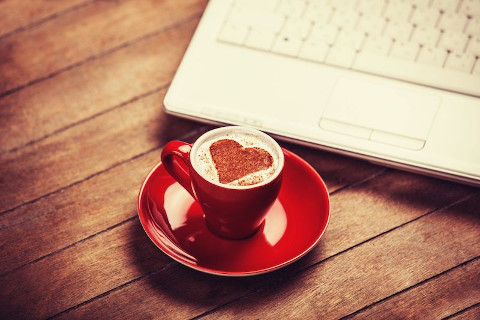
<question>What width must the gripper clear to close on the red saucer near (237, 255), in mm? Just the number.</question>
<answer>113</answer>
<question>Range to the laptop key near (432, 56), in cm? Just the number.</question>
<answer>48.1</answer>
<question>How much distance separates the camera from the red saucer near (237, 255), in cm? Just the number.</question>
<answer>42.9</answer>
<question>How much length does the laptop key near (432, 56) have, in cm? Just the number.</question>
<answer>1.9</answer>
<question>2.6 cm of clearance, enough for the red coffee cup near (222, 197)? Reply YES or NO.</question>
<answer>NO</answer>
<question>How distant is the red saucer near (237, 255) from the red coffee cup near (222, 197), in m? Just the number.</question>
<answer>0.046</answer>
